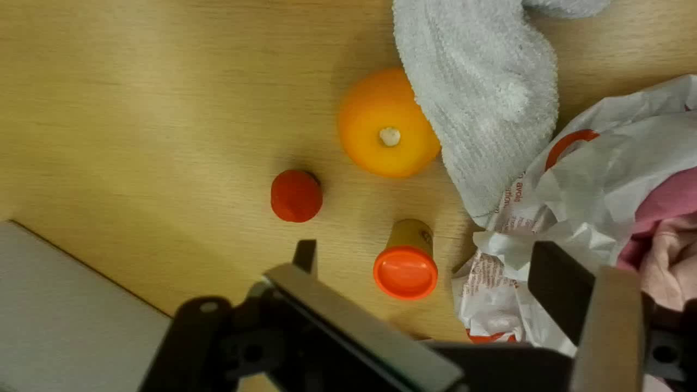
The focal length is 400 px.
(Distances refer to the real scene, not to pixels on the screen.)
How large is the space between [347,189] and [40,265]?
38.5 centimetres

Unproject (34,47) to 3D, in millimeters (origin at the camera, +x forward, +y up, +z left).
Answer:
(361, 136, 285)

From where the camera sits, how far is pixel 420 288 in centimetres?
32.2

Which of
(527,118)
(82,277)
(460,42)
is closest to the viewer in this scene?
(460,42)

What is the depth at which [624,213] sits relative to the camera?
0.718 ft

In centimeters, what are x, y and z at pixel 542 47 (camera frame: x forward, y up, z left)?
(23.7, 8.9, -11.3)

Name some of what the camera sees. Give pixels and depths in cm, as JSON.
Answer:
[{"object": "bag", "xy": [586, 188], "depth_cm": 22.0}]

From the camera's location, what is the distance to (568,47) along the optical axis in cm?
25.6

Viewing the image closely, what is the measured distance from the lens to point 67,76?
367 mm

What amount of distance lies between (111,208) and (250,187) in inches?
7.15

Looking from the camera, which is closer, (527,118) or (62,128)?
(527,118)

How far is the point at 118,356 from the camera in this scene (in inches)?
17.50

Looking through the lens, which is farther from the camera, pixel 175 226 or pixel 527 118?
pixel 175 226

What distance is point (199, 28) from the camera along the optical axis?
0.311 meters

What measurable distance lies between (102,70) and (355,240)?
27.4 centimetres

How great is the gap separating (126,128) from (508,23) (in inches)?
13.48

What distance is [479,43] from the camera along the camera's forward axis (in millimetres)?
233

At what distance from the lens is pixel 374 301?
1.375 feet
